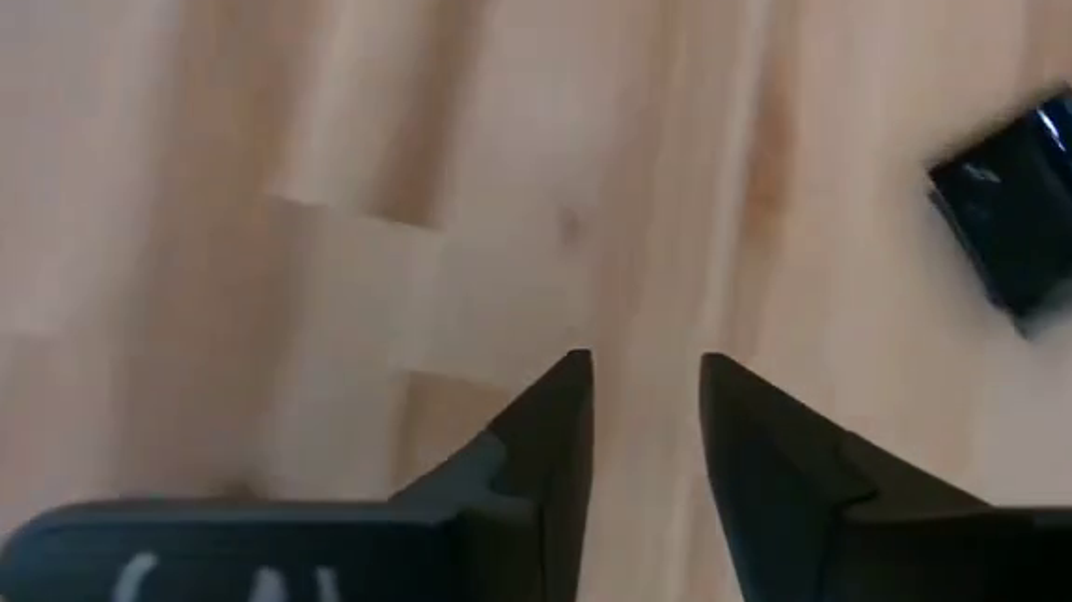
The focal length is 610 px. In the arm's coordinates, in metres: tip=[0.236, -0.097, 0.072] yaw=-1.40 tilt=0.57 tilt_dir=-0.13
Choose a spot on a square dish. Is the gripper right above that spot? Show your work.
Square dish: pixel (1041, 204)
Spot straight below the gripper: (591, 389)
Gap right in the image ~ 0.148 m
Gap up in the image ~ 0.059 m
Image right, in the arm's axes = (cos(yaw), sin(yaw)) = (cos(-1.40), sin(-1.40)) = (0.170, -0.985)
Image up, in the arm's axes = (-sin(yaw), cos(yaw)) = (0.985, 0.170)
Move = gap right * image right + gap up * image up = 0.148 * (0.170, -0.985) + 0.059 * (0.985, 0.170) = (0.083, -0.136) m
Target = tip + move = (0.236, -0.097) + (0.083, -0.136) = (0.319, -0.233) m
Length of the move = sqrt(0.083**2 + (-0.136)**2) = 0.159 m
Lined up (within 0.02 m)? 0.159 >= 0.02, so no
